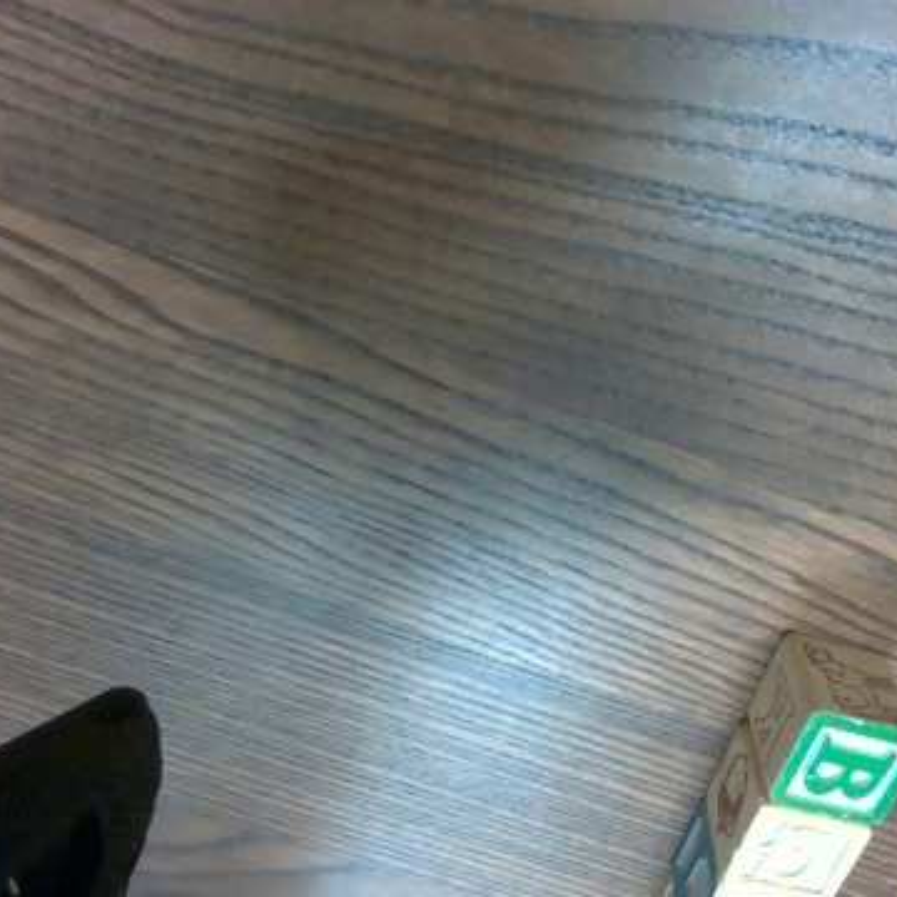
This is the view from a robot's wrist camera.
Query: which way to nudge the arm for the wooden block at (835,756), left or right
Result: right
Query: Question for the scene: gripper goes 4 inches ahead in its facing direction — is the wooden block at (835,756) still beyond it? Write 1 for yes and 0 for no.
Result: 0
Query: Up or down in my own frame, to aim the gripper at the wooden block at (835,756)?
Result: down
